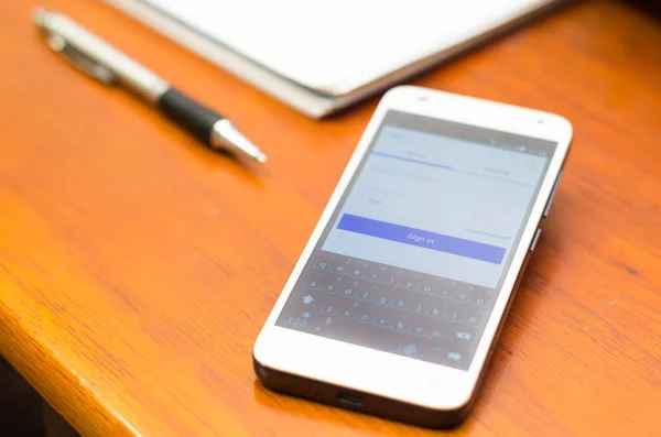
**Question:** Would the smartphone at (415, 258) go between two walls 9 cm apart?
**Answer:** Yep.

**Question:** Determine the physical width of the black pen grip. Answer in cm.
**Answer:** Roughly 1.1 cm.

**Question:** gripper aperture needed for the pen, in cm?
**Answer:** 1.1 cm, roughly.

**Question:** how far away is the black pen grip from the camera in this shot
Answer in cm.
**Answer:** Close to 45.0 cm.

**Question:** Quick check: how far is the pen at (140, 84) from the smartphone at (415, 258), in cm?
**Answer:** That's roughly 15.3 cm.

